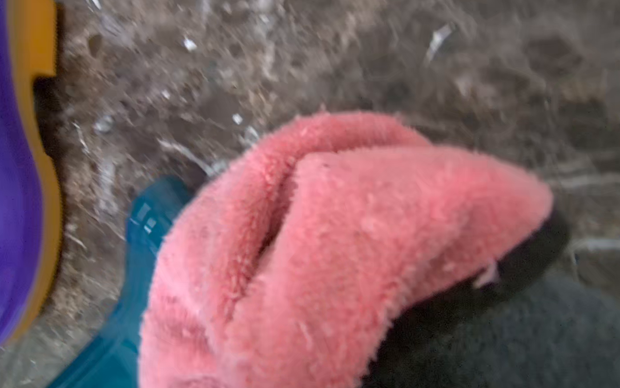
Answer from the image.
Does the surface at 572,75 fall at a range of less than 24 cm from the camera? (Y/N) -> Y
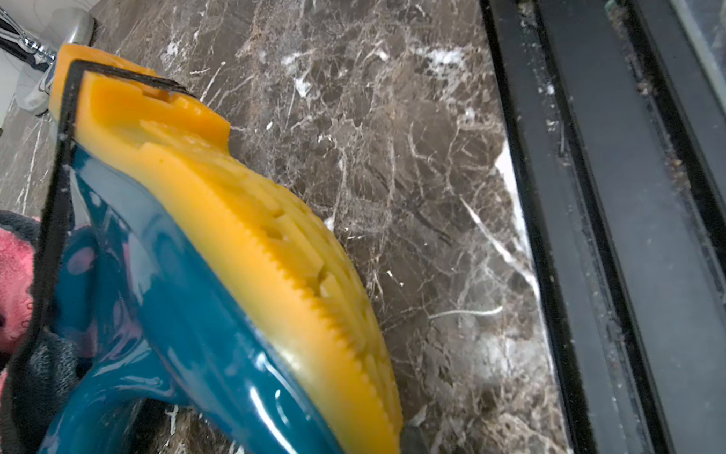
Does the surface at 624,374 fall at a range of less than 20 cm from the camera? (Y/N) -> Y
